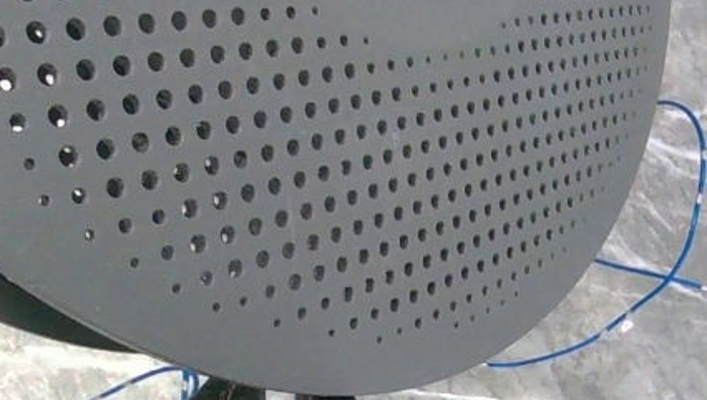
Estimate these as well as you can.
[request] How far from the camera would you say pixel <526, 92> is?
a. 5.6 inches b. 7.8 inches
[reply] a.
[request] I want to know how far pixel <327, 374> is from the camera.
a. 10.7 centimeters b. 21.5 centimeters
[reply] a.
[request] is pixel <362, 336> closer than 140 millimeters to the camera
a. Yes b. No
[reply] a.
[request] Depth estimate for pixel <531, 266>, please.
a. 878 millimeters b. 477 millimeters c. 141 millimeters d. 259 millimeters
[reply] c.
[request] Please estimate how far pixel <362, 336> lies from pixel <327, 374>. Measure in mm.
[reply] 8 millimeters.
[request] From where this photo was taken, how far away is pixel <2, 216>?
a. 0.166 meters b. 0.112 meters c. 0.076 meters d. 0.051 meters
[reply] c.
